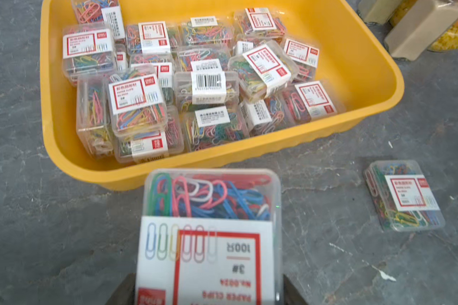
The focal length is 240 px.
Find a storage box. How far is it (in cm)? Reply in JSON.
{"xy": [385, 70], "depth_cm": 26.3}
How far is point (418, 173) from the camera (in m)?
0.258
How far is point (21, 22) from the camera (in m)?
0.337
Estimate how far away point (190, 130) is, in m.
0.256
